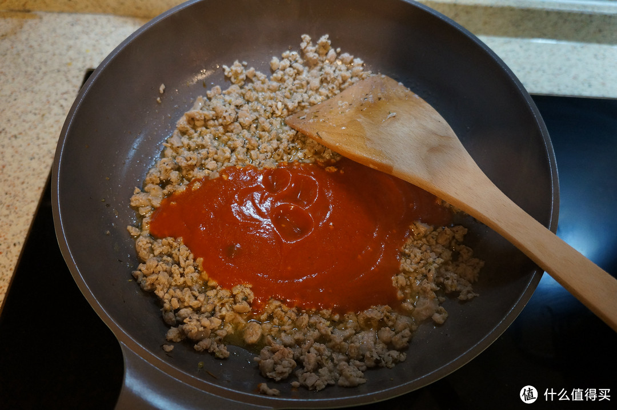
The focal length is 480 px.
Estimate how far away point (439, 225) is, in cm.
27.0
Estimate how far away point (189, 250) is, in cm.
25.6
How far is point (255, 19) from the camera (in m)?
0.31
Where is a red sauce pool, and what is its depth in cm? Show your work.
Pixel: (300, 230)
Edge pixels: (149, 225), (446, 222)
Apparent size = sqrt((446 - 149)^2 + (225 - 222)^2) = 297 px
Real size: about 16.0 cm
Depth = focal length * real size / apparent size = 480 * 16.0 / 297 = 25.9 cm
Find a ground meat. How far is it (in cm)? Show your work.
Pixel: (278, 324)
Edge pixels: (207, 92), (362, 383)
Apparent size = sqrt((362 - 207)^2 + (383 - 92)^2) = 330 px
Real size: about 17.5 cm
Depth = focal length * real size / apparent size = 480 * 17.5 / 330 = 25.5 cm
